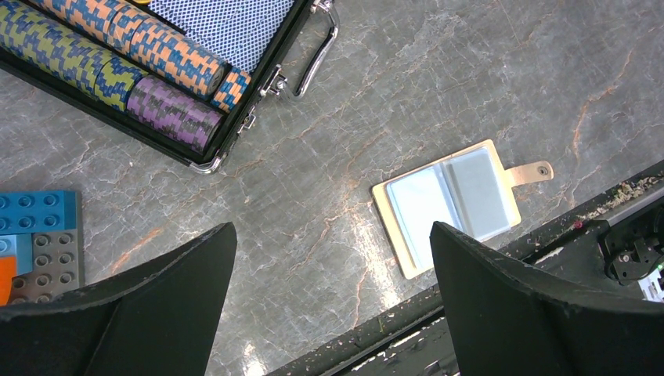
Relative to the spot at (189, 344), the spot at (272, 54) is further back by 7.8 inches.
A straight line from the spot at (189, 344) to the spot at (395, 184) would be 10.9 inches long.
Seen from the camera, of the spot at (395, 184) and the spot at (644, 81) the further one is the spot at (644, 81).
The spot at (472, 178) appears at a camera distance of 14.7 inches.
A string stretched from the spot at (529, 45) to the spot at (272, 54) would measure 12.6 inches.
